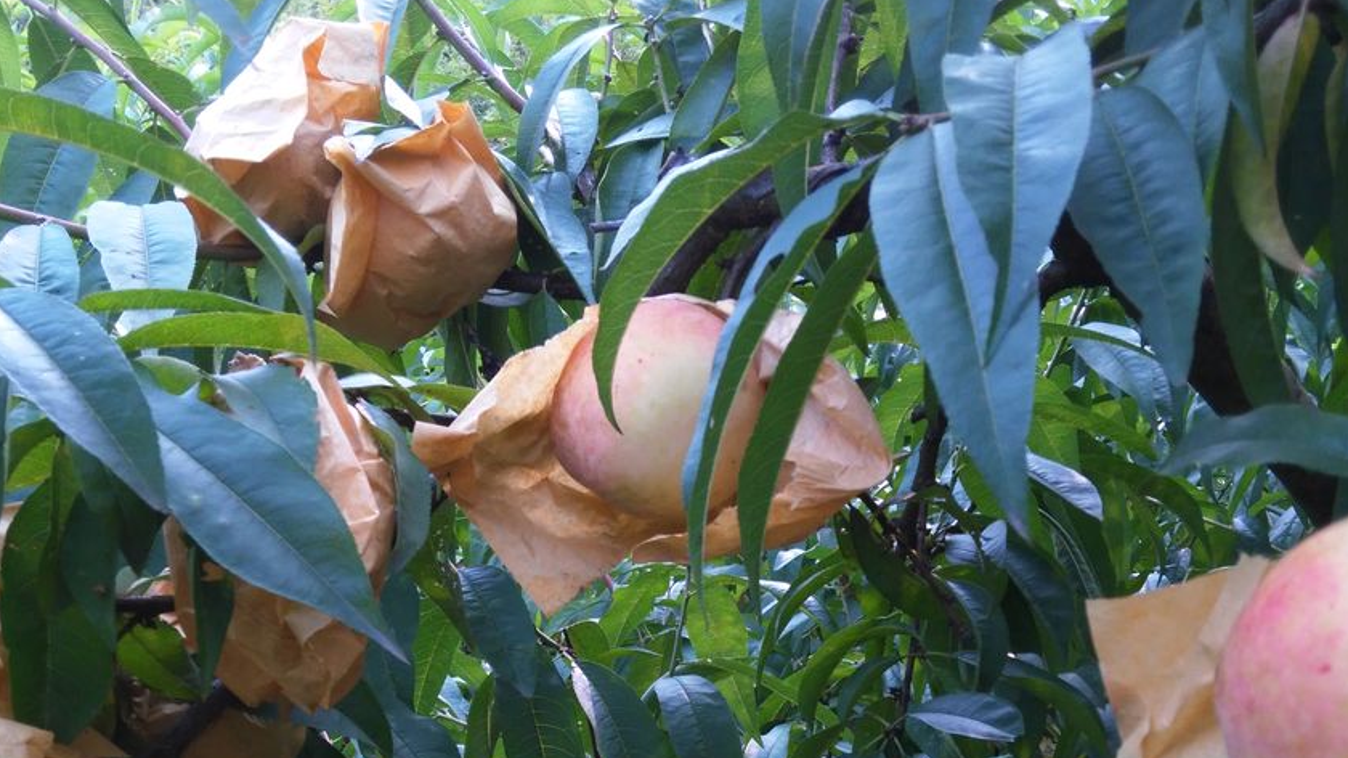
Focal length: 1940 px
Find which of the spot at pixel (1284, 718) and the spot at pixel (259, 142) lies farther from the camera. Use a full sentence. Checking the spot at pixel (1284, 718) against the spot at pixel (259, 142), the farther from the camera turns out to be the spot at pixel (259, 142).
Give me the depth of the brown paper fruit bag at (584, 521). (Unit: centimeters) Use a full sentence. The camera depth at the brown paper fruit bag at (584, 521) is 65.3 cm.
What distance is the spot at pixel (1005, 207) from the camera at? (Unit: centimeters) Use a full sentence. The spot at pixel (1005, 207) is at a depth of 44.3 cm.
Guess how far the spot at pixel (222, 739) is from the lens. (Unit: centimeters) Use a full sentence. Measured from the camera, the spot at pixel (222, 739) is 69.4 cm away.
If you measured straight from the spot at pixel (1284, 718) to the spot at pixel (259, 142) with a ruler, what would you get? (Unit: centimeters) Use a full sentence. Measured in 3D, the distance from the spot at pixel (1284, 718) to the spot at pixel (259, 142) is 46.0 cm.
